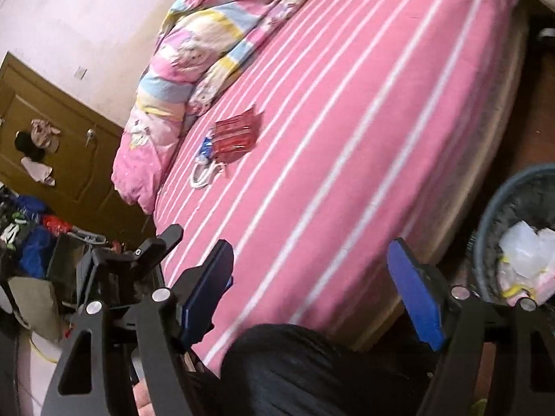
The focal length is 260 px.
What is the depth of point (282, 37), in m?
0.658
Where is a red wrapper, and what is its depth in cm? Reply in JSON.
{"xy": [235, 136], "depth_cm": 48.0}
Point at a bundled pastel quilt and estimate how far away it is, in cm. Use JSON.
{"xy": [227, 20], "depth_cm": 65.2}
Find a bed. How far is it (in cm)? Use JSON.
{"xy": [351, 99], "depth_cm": 35.1}
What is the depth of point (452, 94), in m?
0.324
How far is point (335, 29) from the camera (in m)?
0.484
